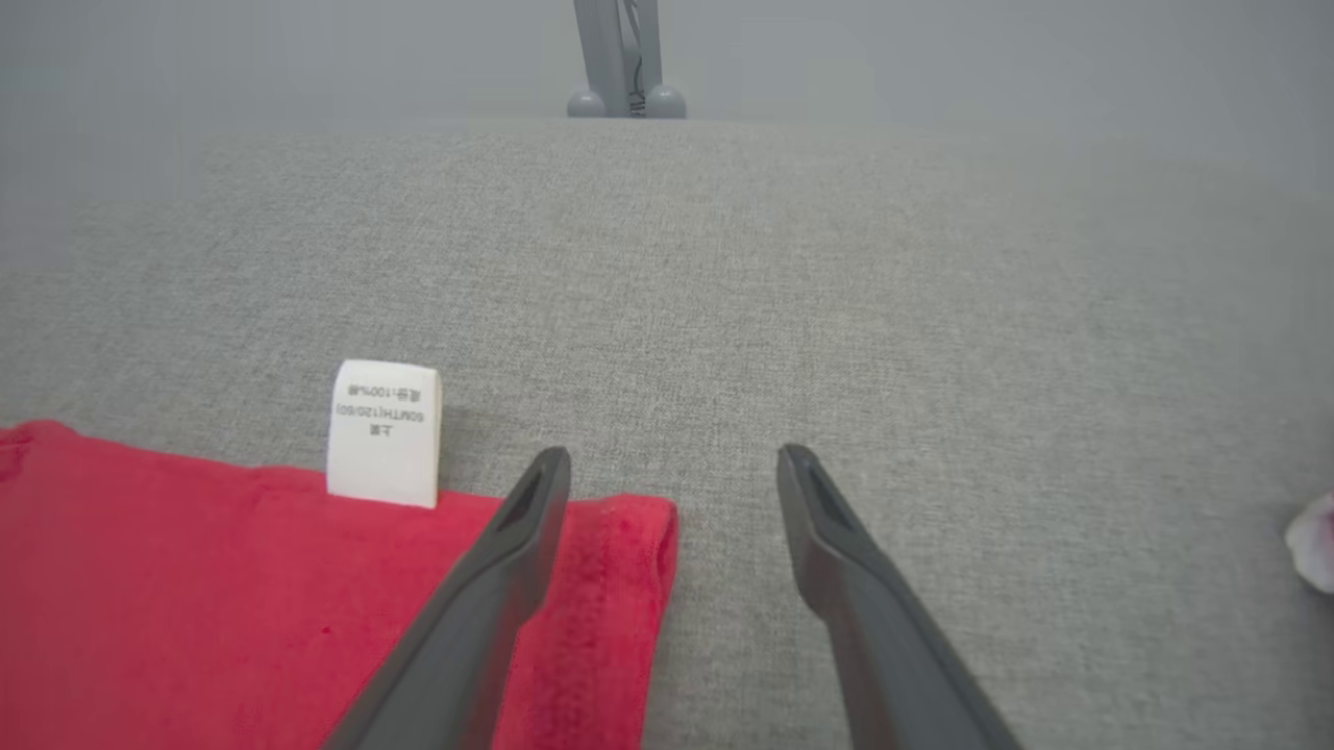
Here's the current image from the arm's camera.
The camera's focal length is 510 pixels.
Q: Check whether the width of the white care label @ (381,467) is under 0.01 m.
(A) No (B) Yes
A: (A)
